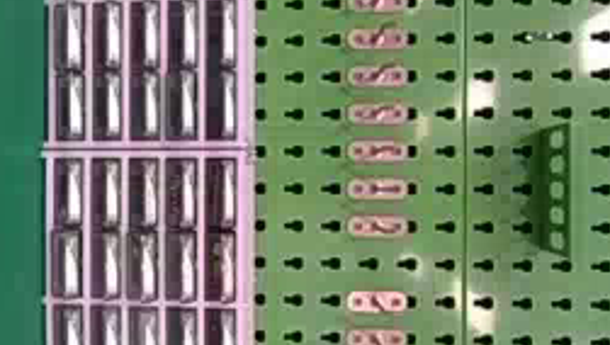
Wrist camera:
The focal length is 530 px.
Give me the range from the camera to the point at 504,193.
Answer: 28.2 inches
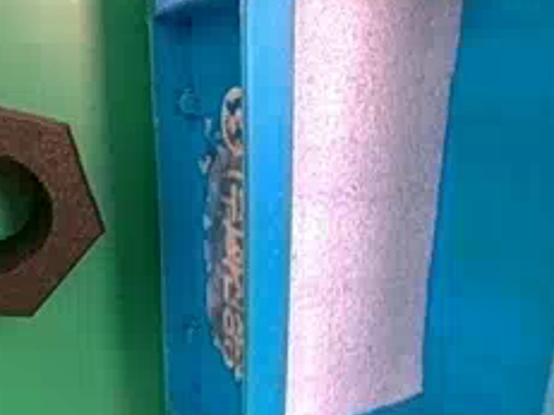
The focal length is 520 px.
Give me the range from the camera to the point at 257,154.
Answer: 7.6 inches
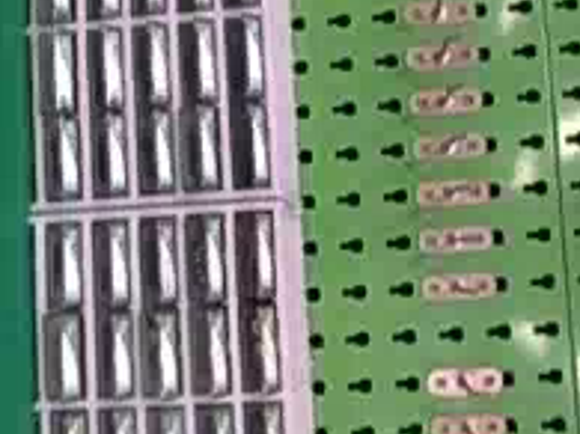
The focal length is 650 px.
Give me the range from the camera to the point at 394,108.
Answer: 28.2 inches
